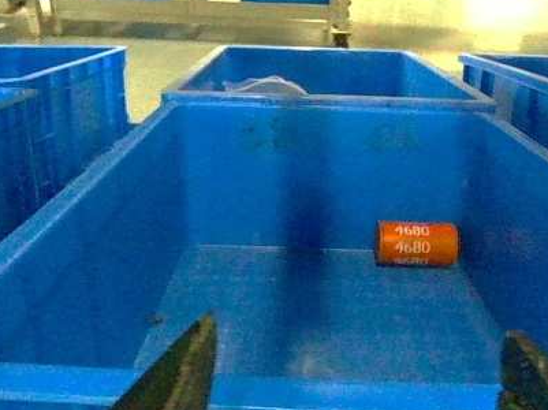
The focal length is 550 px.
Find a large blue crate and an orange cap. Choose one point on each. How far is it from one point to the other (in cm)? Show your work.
Large blue crate: at (176, 208), depth ≈ 54.6 cm
Orange cap: at (405, 245), depth ≈ 55.3 cm
Difference across the image ≈ 23.2 cm
Depth difference = 55.3 - 54.6 = 0.7 cm
Total distance = sqrt(difference across the image^2 + depth difference^2) = sqrt(23.2^2 + 0.7^2) = 23.2 cm
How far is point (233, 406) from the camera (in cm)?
15.3
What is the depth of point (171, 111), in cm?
52.1
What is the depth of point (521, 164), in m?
0.445
